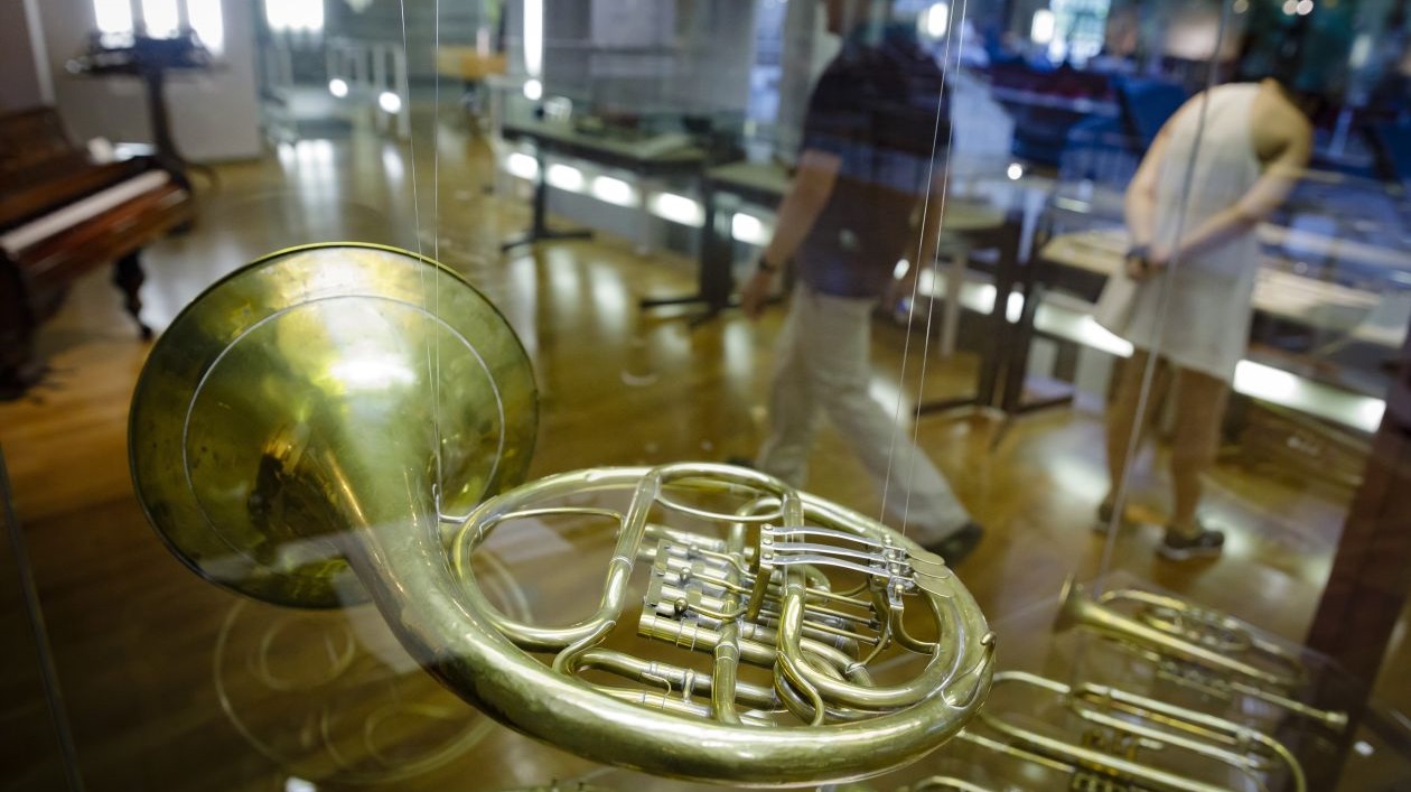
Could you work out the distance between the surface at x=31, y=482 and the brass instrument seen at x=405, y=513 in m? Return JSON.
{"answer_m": 0.440}
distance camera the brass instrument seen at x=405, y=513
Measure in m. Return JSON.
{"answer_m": 0.736}
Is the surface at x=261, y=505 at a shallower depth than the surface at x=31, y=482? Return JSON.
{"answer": true}
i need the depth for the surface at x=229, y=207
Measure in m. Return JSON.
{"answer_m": 0.931}
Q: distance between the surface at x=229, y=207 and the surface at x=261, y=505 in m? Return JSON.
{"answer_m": 0.275}
